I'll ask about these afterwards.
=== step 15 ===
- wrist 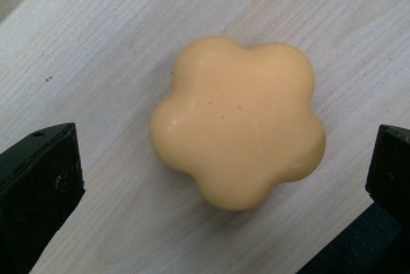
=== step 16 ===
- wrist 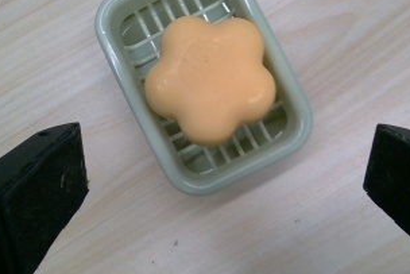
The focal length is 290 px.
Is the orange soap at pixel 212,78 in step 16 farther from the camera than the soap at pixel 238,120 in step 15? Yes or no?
Yes

